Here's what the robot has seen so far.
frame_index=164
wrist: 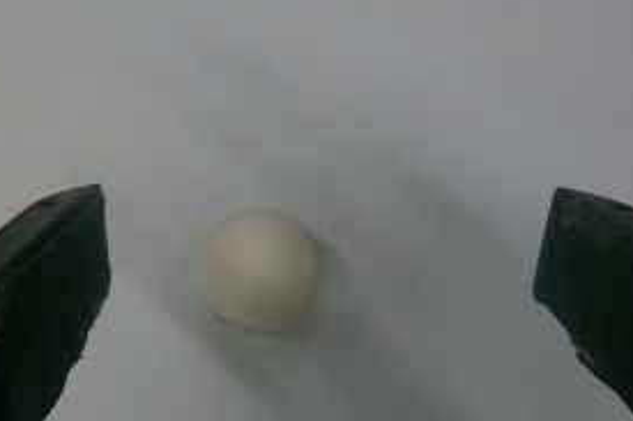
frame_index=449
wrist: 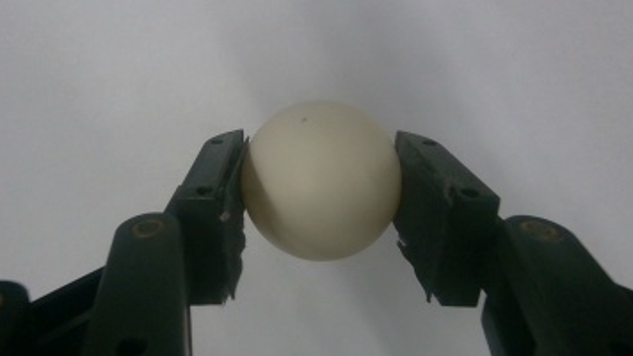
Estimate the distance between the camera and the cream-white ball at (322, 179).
72 millimetres
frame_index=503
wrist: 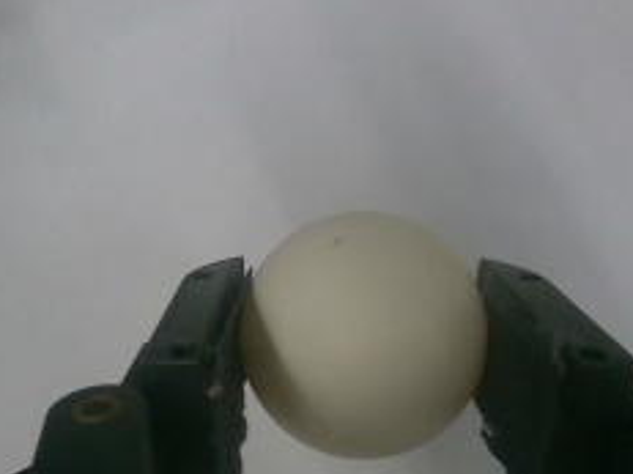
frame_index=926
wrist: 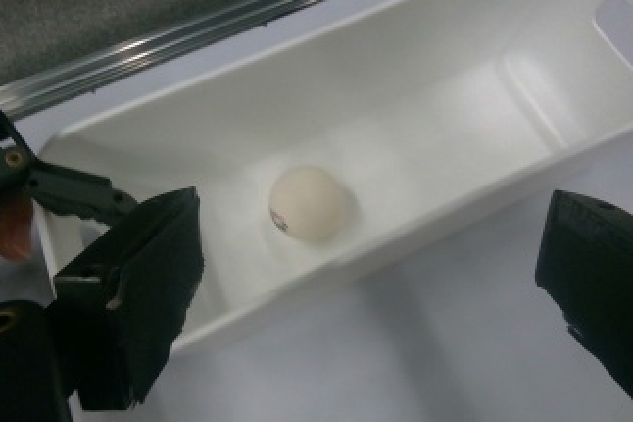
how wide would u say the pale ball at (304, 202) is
48 millimetres
